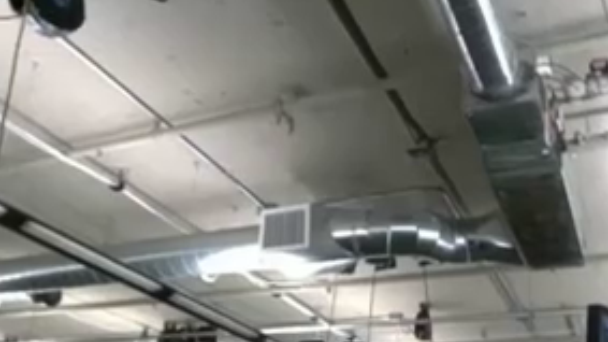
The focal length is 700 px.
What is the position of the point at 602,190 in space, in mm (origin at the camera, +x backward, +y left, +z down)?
(-3794, -1589, 110)

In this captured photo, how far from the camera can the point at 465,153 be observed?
3.813 meters

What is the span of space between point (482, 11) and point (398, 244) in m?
1.708

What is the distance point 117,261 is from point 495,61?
8.427ft

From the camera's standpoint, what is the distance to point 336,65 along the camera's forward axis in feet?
10.703

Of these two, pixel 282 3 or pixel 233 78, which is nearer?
pixel 282 3

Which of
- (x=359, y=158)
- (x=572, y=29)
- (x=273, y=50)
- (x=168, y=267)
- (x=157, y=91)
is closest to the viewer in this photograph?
(x=572, y=29)

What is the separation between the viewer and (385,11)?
2.971m

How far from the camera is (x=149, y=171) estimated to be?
4.046 meters

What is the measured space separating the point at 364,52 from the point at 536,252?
162.9 centimetres

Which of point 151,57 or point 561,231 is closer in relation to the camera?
point 151,57

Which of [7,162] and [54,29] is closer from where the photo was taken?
[54,29]

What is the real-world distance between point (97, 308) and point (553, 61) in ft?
12.564

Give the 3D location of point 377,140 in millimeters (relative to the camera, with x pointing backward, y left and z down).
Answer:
(-3734, -379, -150)

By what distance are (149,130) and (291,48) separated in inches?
38.99

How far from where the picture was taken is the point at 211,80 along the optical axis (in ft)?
11.084

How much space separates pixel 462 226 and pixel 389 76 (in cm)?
115.3

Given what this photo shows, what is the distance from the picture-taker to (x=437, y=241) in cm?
395.9

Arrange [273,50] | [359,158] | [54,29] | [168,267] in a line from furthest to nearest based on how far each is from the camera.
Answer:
1. [168,267]
2. [359,158]
3. [273,50]
4. [54,29]

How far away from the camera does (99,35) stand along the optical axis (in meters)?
3.141

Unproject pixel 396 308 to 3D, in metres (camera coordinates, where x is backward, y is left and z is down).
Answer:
(-5.271, -0.698, 1.051)

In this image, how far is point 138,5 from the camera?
2.984m

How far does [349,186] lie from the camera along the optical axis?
4110 millimetres
